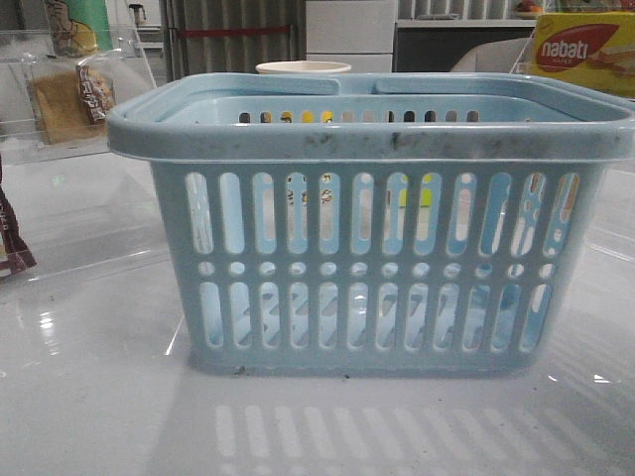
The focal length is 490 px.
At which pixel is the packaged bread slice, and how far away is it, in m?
(72, 90), 0.532 m
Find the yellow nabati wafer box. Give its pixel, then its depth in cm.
(591, 49), 58.9 cm
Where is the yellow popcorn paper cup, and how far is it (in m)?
(300, 66), 0.681 m
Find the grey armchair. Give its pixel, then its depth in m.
(507, 55), 1.653 m
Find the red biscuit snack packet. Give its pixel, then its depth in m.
(16, 255), 0.465 m
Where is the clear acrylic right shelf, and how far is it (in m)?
(526, 57), 0.656 m
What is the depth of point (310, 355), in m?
0.334
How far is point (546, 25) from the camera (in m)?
0.628
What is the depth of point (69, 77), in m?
0.528
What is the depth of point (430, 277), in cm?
30.3
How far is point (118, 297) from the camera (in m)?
0.447
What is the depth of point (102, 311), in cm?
42.3
